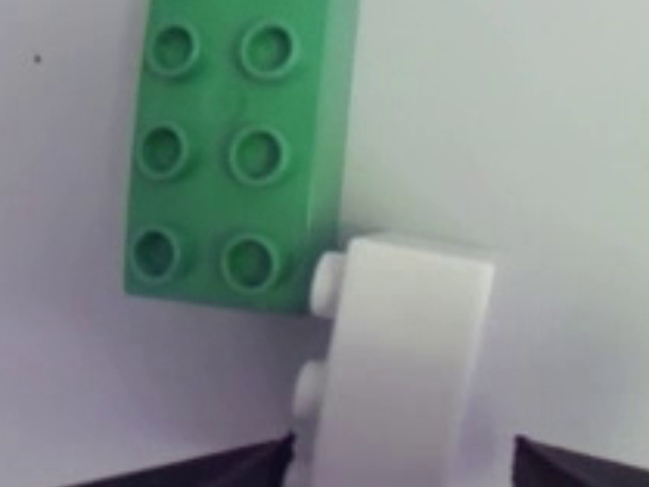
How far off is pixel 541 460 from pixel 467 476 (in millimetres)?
15

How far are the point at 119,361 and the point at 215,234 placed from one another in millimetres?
44

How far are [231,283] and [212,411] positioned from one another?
0.122 ft

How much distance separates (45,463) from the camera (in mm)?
141

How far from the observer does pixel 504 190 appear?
0.379ft

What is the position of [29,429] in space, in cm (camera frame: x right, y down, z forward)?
(-6.5, 4.0, 14.2)

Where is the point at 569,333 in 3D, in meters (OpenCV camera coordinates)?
(0.041, 0.015, 0.114)

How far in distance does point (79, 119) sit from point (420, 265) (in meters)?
0.079

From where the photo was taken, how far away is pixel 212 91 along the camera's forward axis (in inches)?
4.19

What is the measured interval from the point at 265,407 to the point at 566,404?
5.4cm

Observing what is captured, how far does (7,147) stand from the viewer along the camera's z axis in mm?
140

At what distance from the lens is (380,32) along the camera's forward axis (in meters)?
0.120

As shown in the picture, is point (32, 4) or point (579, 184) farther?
point (32, 4)

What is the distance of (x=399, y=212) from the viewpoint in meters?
0.120

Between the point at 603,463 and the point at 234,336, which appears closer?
the point at 603,463

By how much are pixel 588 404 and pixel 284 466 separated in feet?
0.184

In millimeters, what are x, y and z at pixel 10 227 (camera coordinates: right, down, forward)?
(-67, -4, 140)

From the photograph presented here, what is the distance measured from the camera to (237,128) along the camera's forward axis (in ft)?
0.347

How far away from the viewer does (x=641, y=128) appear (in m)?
0.109

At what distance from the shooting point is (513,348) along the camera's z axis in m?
0.116

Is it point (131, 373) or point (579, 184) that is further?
point (131, 373)
